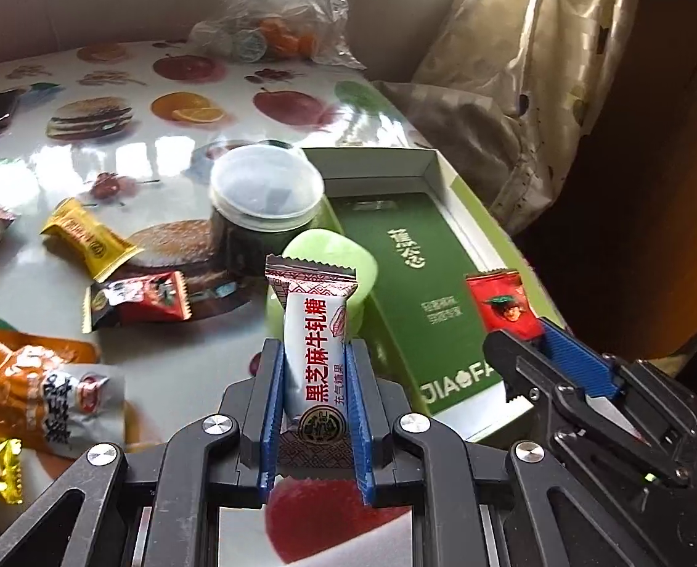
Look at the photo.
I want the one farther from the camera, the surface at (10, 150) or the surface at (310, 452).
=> The surface at (10, 150) is the farther one.
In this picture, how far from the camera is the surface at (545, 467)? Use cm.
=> Somewhere near 6.6 cm.
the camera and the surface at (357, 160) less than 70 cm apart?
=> Yes.
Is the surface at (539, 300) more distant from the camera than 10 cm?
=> Yes.
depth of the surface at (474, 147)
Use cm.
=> Looks like 63.7 cm.
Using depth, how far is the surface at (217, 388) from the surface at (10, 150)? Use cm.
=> Best guess: 29.8 cm.
